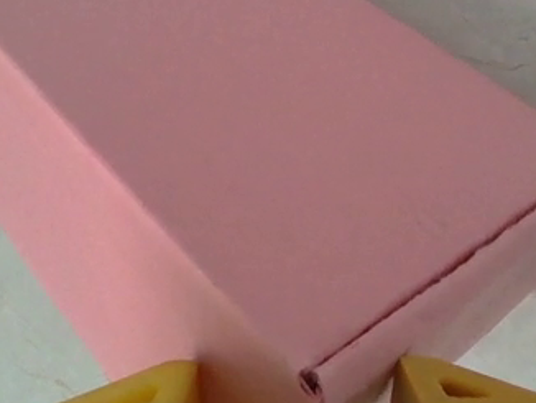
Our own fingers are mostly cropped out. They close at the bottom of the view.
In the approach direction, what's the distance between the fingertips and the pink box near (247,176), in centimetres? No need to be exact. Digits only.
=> 2
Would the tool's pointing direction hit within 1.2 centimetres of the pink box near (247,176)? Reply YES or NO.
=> NO
